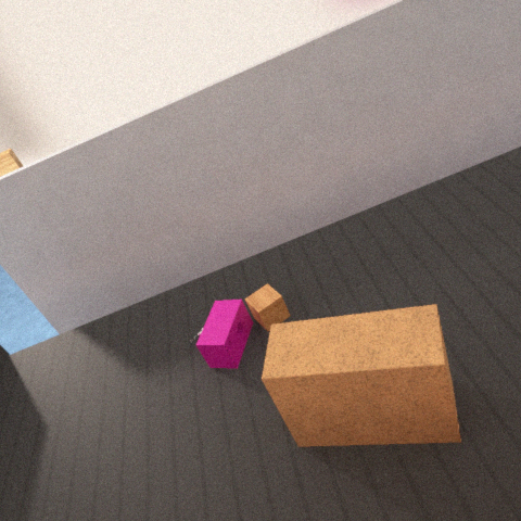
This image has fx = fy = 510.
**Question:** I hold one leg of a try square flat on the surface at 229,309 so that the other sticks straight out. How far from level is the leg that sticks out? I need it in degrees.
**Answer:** 90°.

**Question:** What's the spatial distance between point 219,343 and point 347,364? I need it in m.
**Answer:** 0.302 m.

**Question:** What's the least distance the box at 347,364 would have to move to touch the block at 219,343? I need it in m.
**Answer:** 0.141 m.

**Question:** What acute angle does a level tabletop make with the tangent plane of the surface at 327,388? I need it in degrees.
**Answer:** 90°.

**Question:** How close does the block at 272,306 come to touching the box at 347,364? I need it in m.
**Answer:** 0.161 m.

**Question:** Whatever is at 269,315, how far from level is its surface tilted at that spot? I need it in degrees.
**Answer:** 90°.

